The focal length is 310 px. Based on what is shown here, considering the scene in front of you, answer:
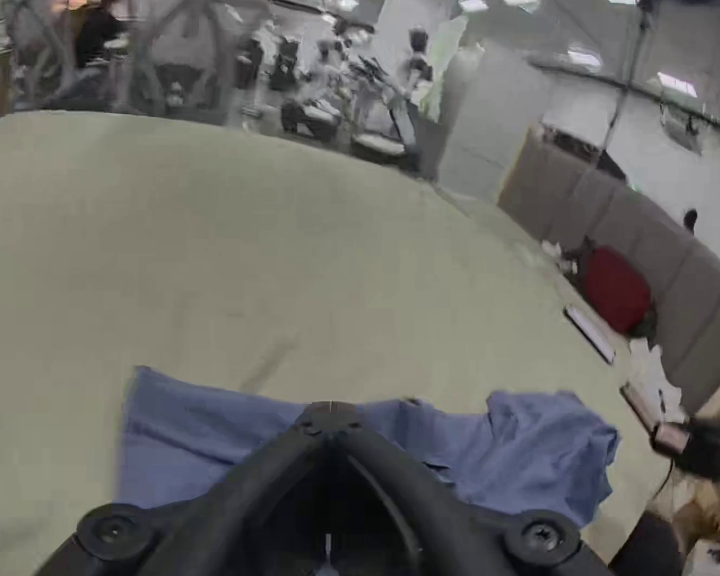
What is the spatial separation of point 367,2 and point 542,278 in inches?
280.49

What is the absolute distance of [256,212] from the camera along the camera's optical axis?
0.435 metres

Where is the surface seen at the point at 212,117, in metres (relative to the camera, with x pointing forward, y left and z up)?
(0.997, 0.565, 0.670)

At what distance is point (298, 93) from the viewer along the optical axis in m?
3.199

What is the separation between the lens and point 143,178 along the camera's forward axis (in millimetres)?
399

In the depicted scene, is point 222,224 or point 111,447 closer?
point 111,447

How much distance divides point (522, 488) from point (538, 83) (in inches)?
146.93

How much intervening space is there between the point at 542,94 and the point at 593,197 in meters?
2.776

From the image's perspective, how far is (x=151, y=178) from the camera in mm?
408

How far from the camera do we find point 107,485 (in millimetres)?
115

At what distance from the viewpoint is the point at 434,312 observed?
15.73 inches

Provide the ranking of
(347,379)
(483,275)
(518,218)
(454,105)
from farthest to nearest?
(454,105) > (518,218) > (483,275) > (347,379)

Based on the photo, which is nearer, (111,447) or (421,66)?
(111,447)

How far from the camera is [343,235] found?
0.475 m

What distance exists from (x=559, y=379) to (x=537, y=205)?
883 mm

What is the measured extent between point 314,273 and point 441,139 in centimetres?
326.9

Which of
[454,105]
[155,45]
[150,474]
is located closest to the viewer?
[150,474]

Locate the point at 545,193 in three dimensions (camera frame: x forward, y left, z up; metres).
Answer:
(1.008, -0.708, 0.345)

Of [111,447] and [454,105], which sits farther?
[454,105]

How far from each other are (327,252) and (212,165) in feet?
1.087

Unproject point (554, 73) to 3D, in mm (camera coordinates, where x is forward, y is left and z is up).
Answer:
(5359, -4862, 5053)

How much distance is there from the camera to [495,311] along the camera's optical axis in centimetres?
46.9

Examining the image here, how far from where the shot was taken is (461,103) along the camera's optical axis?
2.720m
